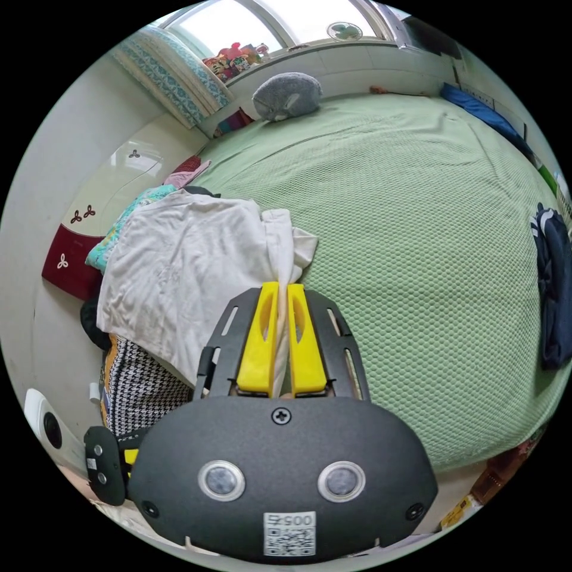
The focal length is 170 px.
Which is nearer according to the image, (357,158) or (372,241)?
(372,241)

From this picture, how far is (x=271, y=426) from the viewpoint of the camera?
0.139ft

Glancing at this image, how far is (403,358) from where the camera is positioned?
0.529ft

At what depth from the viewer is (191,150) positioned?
109.0 cm

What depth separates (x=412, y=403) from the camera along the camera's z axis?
0.14 m

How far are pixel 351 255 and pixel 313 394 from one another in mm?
224

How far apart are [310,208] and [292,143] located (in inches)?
16.92

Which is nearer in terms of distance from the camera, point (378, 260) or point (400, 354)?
point (400, 354)

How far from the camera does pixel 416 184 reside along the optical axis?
22.5 centimetres

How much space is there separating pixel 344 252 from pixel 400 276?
9.4 cm

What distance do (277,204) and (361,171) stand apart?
0.699 ft

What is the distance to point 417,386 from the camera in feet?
0.46

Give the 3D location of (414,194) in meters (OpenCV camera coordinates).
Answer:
(0.231, -0.169, 0.220)

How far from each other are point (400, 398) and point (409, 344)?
67mm

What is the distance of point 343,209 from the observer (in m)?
0.28

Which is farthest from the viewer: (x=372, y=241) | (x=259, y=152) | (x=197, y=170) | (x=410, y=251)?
(x=197, y=170)

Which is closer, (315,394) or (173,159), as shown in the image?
(315,394)

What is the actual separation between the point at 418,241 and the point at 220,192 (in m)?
0.63

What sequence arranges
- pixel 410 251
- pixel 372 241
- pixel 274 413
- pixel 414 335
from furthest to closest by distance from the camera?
pixel 372 241, pixel 410 251, pixel 414 335, pixel 274 413

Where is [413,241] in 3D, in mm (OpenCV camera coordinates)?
(187, -69, 200)

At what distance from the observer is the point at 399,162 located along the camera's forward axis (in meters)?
0.26

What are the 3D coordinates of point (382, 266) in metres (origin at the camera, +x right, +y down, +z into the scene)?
(0.134, -0.031, 0.212)

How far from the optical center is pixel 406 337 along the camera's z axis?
16.9 centimetres
